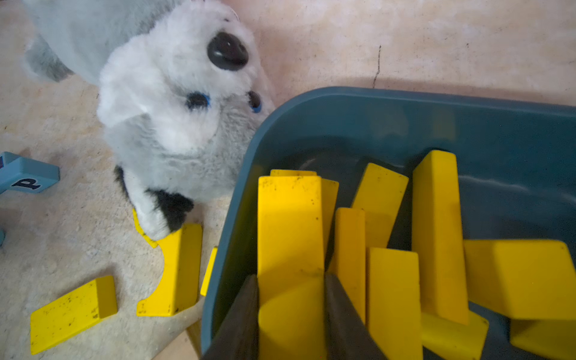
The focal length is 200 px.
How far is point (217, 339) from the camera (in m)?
0.06
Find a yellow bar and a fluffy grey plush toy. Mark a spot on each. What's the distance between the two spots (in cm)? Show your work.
Yellow bar: pixel (436, 220), depth ≈ 11.3 cm
Fluffy grey plush toy: pixel (169, 55), depth ≈ 10.3 cm
Gap across the image ≈ 16.6 cm
Depth gap = 11.3 - 10.3 = 1.0 cm
Total distance = √(gap across the image² + depth gap²) = √(16.6² + 1.0²) = 16.6 cm
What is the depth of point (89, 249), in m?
0.19
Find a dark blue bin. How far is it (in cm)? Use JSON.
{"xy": [339, 128], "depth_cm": 14.1}
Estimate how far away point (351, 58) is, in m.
0.20
